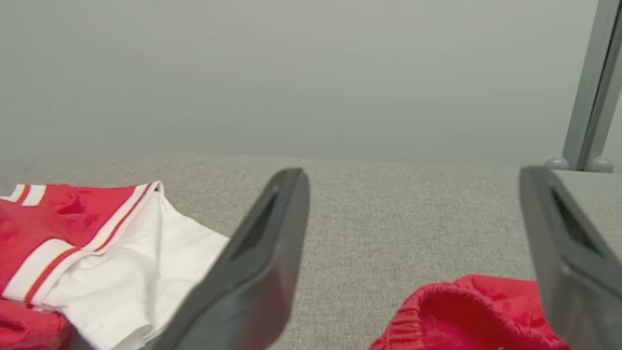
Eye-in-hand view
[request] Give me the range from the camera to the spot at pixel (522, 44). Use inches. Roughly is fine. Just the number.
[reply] 26
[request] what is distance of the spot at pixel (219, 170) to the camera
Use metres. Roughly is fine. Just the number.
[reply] 0.47
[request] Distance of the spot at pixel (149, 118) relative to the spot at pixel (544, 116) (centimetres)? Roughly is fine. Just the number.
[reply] 54
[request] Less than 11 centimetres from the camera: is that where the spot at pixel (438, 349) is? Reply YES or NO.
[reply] NO
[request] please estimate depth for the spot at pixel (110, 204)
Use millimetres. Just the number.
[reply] 395
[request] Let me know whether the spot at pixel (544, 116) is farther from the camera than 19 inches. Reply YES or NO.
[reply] YES
